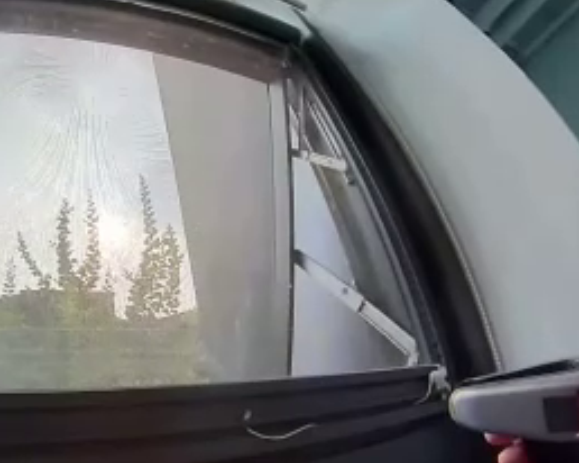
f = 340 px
Report the depth value at the dark horizontal bar at (x=79, y=423).

About 158 millimeters.

Looking at this photo, what's the depth of the spot at (x=380, y=120)?

About 659 millimeters.

Tell me if the spot at (x=371, y=198) is farther away than the spot at (x=187, y=392). Write 1 for yes and 0 for no.

1

Is the spot at (x=250, y=131) nearer to the point the photo was taken from than the spot at (x=151, y=178)? Write 1 for yes and 0 for no.

0

which one closer to camera, the spot at (x=84, y=131) or the spot at (x=254, y=338)?

The spot at (x=84, y=131).

